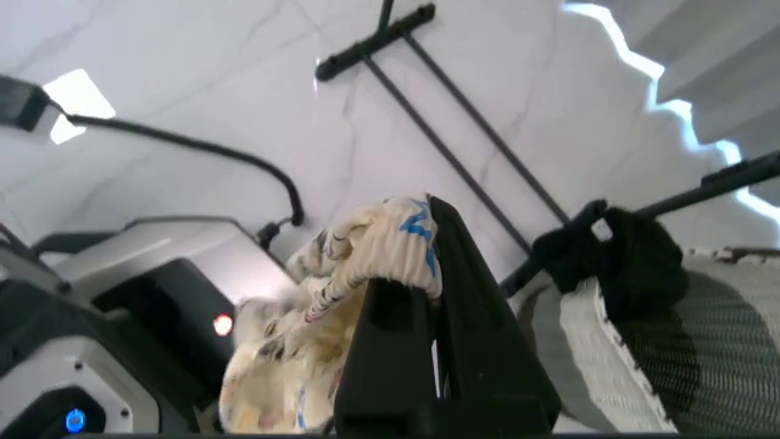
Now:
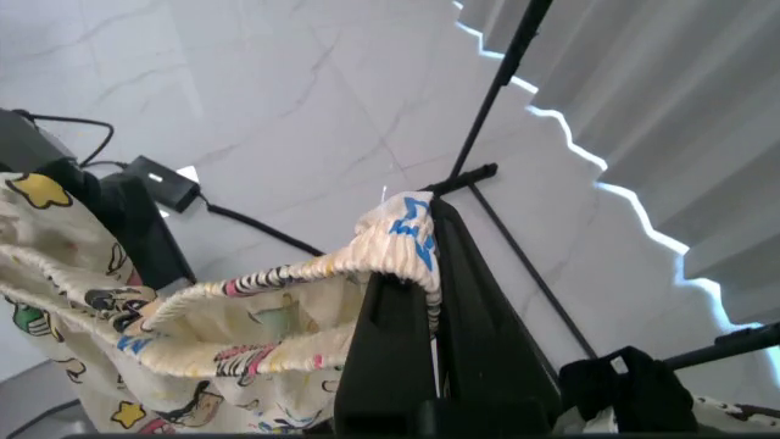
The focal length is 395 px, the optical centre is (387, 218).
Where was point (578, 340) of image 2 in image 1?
[544, 198]
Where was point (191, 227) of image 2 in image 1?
[54, 148]
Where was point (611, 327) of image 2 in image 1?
[578, 179]
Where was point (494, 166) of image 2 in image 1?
[430, 7]
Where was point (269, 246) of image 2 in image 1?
[168, 155]
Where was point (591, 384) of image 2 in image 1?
[572, 260]
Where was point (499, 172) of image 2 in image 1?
[438, 14]
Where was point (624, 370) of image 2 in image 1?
[608, 235]
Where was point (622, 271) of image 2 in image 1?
[586, 113]
